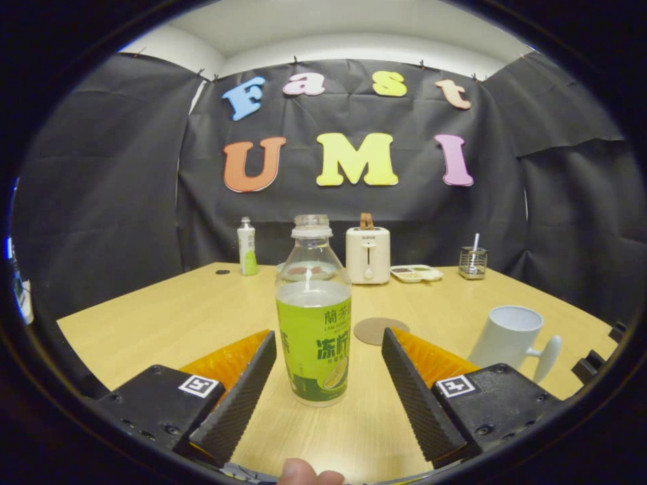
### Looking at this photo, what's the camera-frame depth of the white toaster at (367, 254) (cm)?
~54.8 cm

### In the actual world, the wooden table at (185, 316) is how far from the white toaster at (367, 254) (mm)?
~457 mm

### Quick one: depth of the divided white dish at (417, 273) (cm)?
~60.1 cm

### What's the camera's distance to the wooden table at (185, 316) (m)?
~0.338 m

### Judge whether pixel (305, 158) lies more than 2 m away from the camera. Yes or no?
no

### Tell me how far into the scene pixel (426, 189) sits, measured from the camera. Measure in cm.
~77.3 cm

